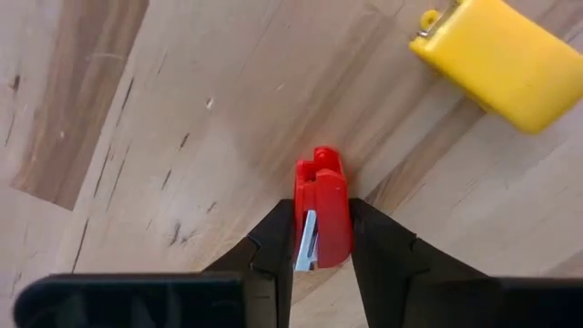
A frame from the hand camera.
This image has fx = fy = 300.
**Question:** How long would the red staple remover be if I held it up to a ruler?
A. 3.8cm
B. 6.6cm
**Answer:** A.

**Question:** For my lab report, what is the width of the red staple remover?
**Answer:** 1.6cm

